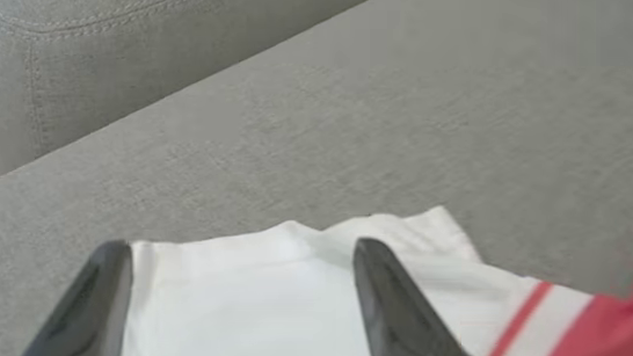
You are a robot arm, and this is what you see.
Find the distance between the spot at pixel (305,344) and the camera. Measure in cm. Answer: 17.3 cm
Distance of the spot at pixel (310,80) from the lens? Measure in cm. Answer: 27.5 cm
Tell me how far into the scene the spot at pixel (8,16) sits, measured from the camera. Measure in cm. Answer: 34.6 cm
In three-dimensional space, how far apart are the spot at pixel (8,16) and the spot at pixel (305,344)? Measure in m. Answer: 0.304 m
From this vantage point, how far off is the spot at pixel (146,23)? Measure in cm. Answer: 36.1 cm
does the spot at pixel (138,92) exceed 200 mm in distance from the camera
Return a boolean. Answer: true
